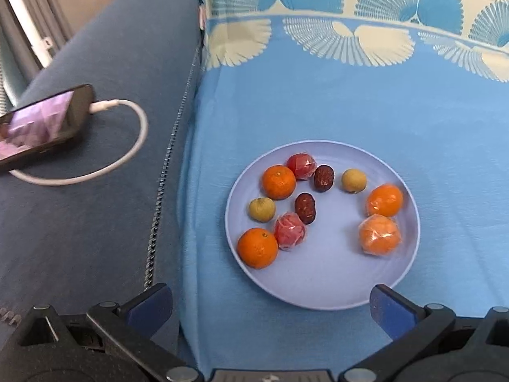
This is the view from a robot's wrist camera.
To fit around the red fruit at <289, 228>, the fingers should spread 0.030 m.
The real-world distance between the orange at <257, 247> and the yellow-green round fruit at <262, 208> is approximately 0.050 m.
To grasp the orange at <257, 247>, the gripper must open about 0.037 m.
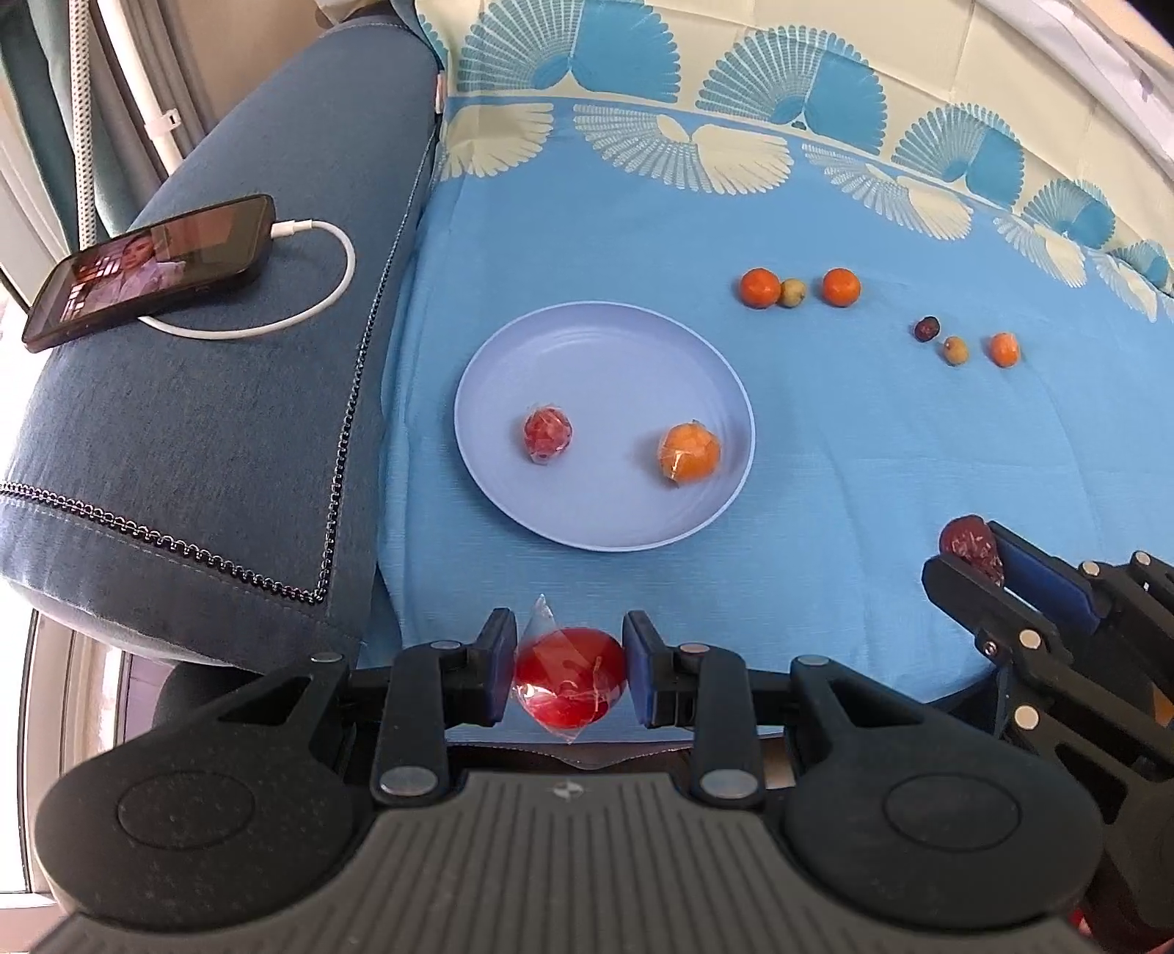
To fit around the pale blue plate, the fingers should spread 0.202 m.
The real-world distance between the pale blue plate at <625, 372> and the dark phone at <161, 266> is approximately 0.321 m.
